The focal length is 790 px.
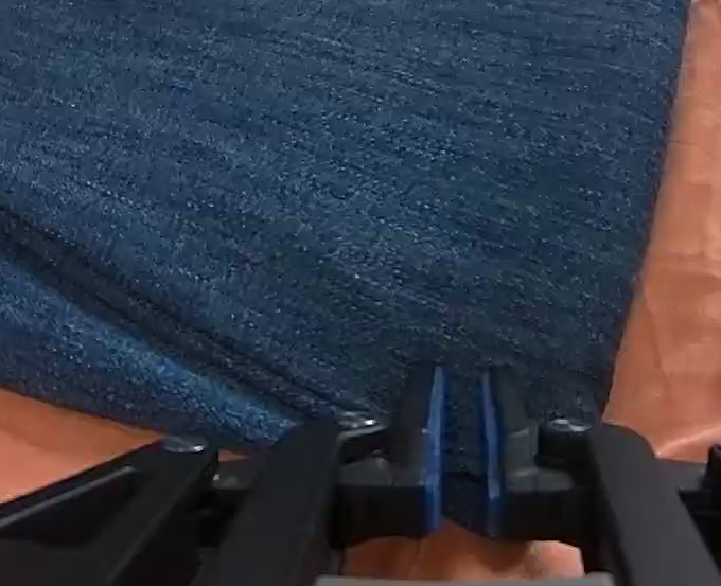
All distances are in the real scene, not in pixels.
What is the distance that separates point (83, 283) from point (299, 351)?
0.05m

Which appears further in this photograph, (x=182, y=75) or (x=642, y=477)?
(x=182, y=75)

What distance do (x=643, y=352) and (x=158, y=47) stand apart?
0.471 feet

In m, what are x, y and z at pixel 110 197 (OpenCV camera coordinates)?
(-0.057, -0.020, 0.173)

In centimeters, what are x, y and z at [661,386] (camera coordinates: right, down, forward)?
(5.8, 1.9, 14.6)

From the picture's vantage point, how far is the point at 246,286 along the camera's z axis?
16.1 cm

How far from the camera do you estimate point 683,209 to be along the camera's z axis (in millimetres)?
164

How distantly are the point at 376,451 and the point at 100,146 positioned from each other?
11.7 cm

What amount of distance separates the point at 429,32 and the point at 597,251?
0.07 meters

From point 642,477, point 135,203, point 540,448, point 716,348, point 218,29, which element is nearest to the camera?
point 642,477

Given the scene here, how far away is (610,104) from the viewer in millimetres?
176

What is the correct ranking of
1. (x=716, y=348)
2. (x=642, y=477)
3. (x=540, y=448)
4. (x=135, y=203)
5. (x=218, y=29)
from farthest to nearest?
(x=218, y=29)
(x=135, y=203)
(x=716, y=348)
(x=540, y=448)
(x=642, y=477)

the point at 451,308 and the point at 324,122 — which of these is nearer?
the point at 451,308

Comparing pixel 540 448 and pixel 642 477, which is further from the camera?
pixel 540 448

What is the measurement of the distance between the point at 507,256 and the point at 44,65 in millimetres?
136

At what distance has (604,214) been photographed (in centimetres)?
16.2

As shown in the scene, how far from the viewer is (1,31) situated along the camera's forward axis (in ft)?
0.69

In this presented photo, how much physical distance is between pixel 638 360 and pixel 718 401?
1.8cm

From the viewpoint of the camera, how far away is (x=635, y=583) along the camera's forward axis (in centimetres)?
6.2

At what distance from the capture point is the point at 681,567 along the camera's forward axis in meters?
0.06

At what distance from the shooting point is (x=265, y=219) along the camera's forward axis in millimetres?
168

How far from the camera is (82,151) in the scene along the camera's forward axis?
0.18m

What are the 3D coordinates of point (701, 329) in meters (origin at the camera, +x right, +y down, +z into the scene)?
(0.068, 0.008, 0.150)
